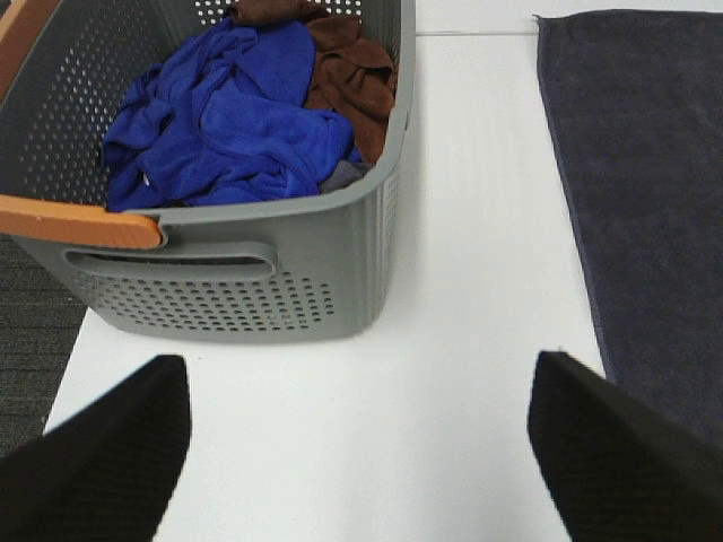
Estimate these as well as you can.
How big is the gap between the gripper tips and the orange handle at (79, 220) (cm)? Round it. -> 21 centimetres
